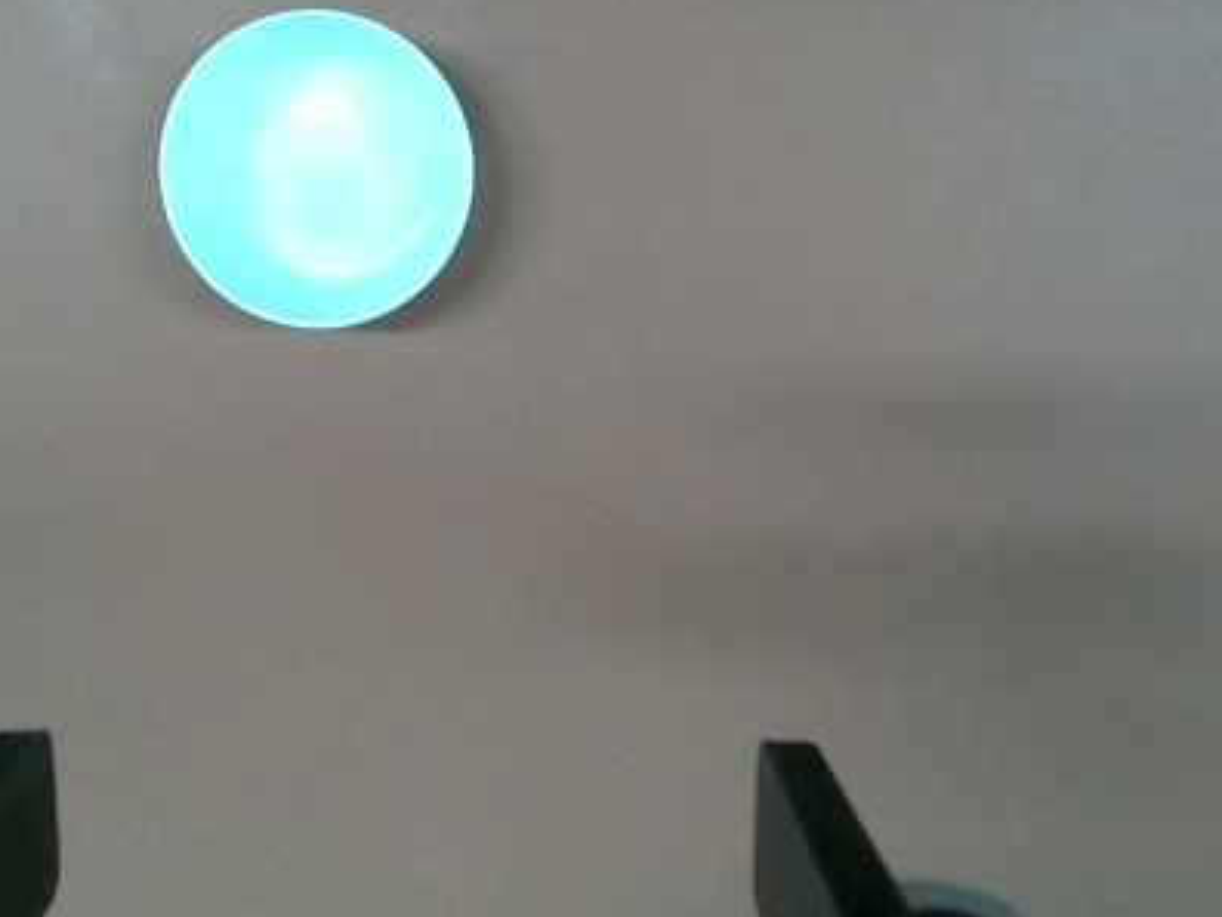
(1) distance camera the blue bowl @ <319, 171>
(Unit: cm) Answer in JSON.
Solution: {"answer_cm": 48.8}
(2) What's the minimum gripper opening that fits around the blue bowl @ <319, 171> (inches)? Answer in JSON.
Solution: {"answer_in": 4.9}
